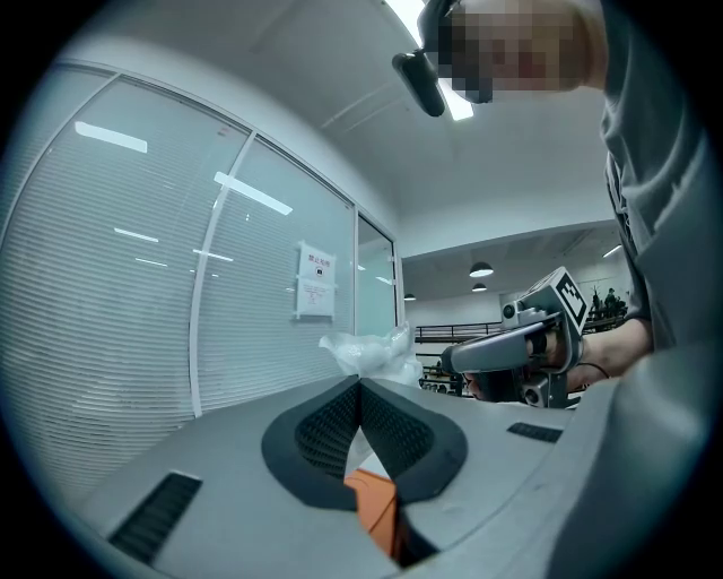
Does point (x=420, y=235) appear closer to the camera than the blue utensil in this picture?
The camera can't see the blue utensil from here.
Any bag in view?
yes
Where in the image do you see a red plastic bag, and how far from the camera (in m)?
The camera can't see the red plastic bag from here.
